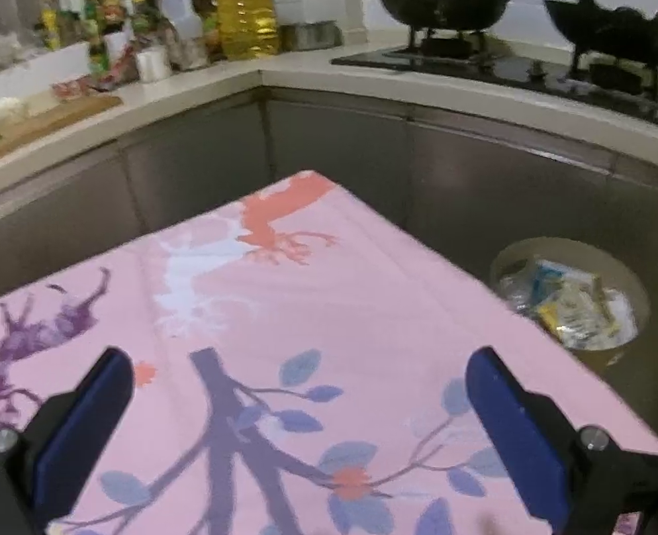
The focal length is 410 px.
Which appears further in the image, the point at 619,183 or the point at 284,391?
the point at 619,183

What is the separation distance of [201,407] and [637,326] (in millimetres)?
473

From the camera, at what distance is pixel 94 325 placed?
0.378m

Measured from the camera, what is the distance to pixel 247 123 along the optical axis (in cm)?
89.5

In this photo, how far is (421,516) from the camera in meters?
0.233

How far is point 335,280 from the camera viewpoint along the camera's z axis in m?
0.420

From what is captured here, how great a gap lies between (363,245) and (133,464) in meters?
0.324

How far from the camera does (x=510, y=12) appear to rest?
87.7 centimetres

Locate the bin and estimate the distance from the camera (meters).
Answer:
(574, 299), 0.415 meters

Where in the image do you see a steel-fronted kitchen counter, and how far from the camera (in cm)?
(524, 117), 55.1 cm

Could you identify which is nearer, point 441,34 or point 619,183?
point 619,183

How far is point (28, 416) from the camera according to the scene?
0.919 ft

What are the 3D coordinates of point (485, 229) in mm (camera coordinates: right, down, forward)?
(286, -66, 704)

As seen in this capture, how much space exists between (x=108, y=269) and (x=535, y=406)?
1.617ft

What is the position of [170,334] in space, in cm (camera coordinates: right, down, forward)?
(-15.1, 6.6, 36.9)

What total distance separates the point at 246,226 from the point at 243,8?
2.574 ft

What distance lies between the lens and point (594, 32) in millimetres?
501

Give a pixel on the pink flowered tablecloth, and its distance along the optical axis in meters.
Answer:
(226, 355), 0.348 meters

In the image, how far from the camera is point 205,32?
98.0 cm
